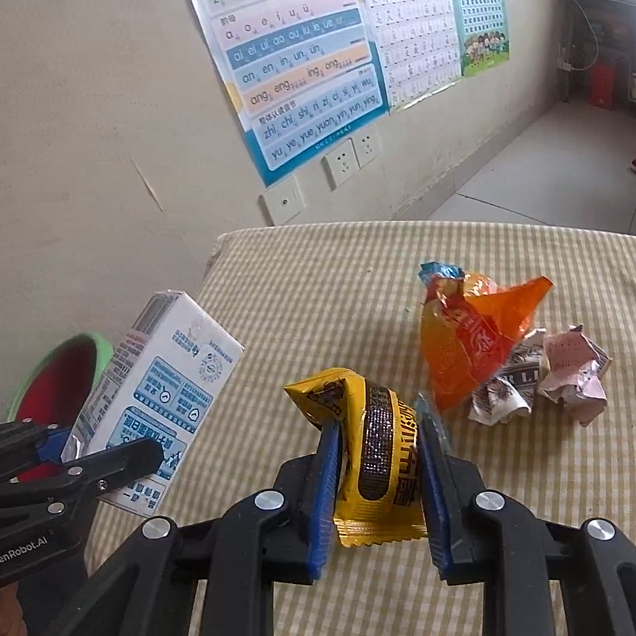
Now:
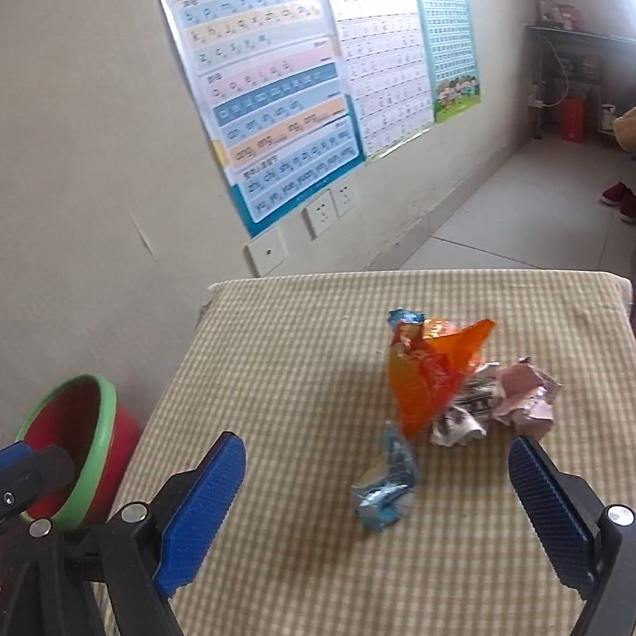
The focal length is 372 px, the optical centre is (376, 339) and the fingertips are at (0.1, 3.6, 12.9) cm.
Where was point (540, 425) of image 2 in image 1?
[592, 405]
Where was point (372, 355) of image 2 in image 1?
[399, 313]
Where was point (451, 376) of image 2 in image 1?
[497, 342]
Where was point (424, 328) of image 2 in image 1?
[464, 284]
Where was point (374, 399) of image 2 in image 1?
[401, 364]
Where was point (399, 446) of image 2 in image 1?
[432, 421]
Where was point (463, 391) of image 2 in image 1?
[508, 360]
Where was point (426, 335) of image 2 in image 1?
[466, 293]
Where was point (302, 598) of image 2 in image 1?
[312, 593]
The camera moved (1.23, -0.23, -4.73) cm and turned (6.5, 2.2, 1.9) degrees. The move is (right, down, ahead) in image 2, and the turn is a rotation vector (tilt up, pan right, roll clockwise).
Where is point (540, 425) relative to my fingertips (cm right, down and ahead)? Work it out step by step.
Same point in image 1: (592, 405)
Lens distortion: too large to triangulate
Estimated depth ≈ 26.9 cm
Right of the camera ≈ 13.0 cm
Down from the camera ≈ 6.8 cm
Offset = (right, down, depth) − fingertips = (13.0, 6.8, 26.9) − (0.1, 3.6, 12.9) = (12.9, 3.2, 14.0) cm
Between the fingers? no
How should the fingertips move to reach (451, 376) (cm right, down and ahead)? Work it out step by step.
Same point in image 1: (497, 342)
Lens distortion: too large to triangulate
Estimated depth ≈ 27.8 cm
Right of the camera = (x − centre x) × depth ÷ focal length = (451 − 376) × 27.8 ÷ 372 = 5.6 cm
Down from the camera = (y − centre y) × depth ÷ focal length = (376 − 339) × 27.8 ÷ 372 = 2.8 cm
Offset = (right, down, depth) − fingertips = (5.6, 2.8, 27.8) − (0.1, 3.6, 12.9) = (5.5, -0.8, 14.9) cm
Between the fingers? no
